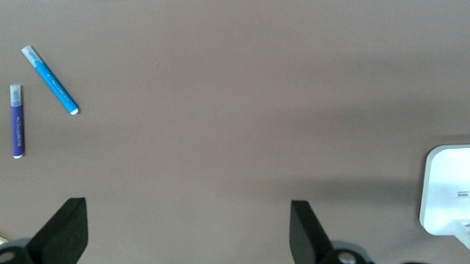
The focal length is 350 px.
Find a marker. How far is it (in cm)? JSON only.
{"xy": [44, 70], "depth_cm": 55.6}
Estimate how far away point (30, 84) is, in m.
0.570
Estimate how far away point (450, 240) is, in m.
0.624
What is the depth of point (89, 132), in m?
0.589
